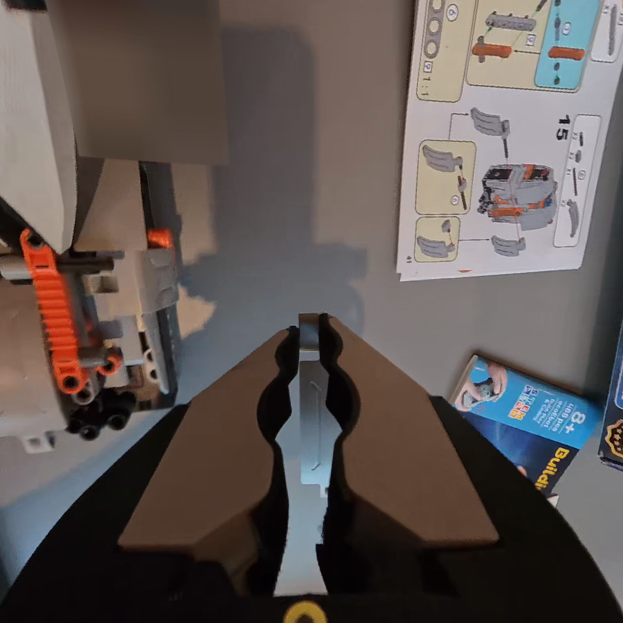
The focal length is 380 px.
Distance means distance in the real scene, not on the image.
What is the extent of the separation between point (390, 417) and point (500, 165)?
0.630ft

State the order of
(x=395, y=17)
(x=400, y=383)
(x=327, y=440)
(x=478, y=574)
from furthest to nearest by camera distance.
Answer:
1. (x=395, y=17)
2. (x=327, y=440)
3. (x=400, y=383)
4. (x=478, y=574)

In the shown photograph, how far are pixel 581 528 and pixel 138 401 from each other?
369mm

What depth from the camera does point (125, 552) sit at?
0.06 m

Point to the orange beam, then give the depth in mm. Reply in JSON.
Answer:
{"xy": [54, 310], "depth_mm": 128}

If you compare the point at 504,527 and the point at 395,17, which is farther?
the point at 395,17

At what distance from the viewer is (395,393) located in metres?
0.10

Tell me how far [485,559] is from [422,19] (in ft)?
0.73

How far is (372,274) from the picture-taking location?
221 millimetres

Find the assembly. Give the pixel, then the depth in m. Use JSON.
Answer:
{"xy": [19, 378], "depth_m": 0.125}

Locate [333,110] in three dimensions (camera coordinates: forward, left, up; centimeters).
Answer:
(20.1, -1.1, 9.5)

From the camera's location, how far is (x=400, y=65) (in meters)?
0.20

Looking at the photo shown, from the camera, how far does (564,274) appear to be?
0.25m

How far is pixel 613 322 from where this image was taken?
26.6cm

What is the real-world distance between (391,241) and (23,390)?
18.2cm

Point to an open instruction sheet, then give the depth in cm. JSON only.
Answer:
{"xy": [496, 103], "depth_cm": 21.7}

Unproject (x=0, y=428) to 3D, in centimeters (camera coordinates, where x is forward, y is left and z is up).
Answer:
(12.8, 10.8, -4.2)

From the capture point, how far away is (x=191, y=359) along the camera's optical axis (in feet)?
0.68

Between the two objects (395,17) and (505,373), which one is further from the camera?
(505,373)

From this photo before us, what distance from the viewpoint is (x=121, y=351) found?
0.15 meters

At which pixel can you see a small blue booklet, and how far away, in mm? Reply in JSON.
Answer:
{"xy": [521, 413], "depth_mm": 258}
